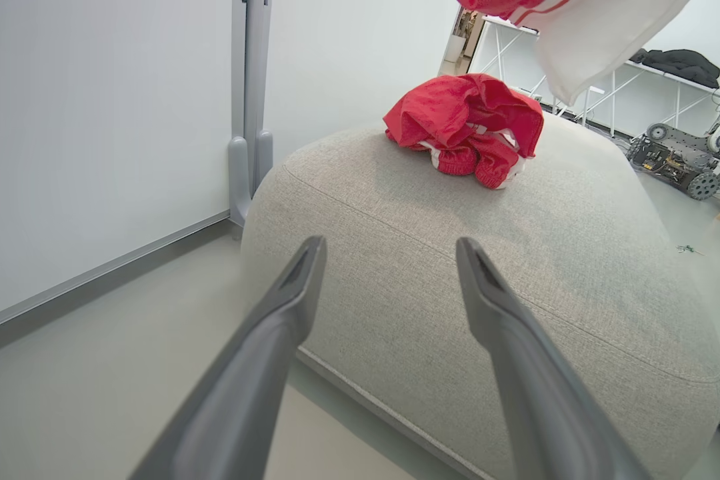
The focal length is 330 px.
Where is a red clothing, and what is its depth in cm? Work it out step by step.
Pixel: (459, 117)
Opposite edges: (409, 91), (527, 158)
Span in the image = √((527 - 409)² + (158 - 91)²) = 136 px
Real span ≈ 15.9 cm
Depth = focal length · real span / span in the image = 330 · 15.9 / 136 = 38.6 cm
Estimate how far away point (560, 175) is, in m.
0.480
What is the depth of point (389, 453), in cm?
45.8
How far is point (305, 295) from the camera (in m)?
0.084
